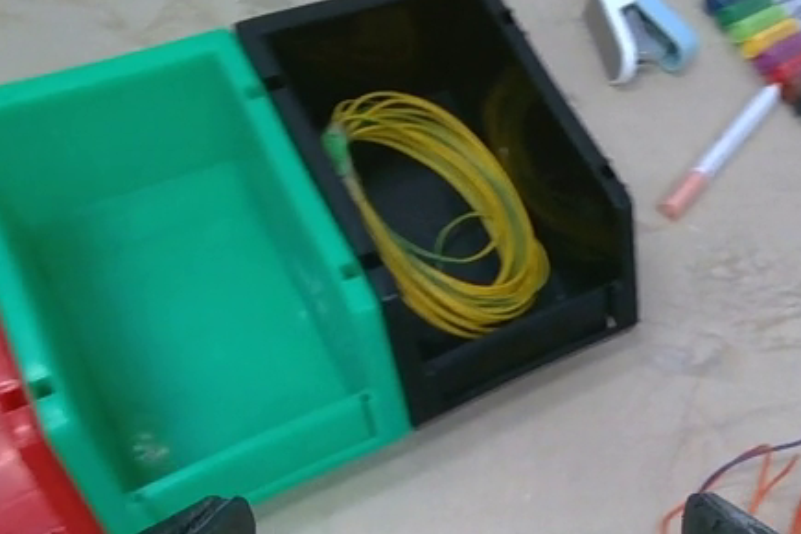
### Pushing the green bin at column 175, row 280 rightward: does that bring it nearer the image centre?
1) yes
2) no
1

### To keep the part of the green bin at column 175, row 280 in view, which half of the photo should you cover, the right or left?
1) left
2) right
2

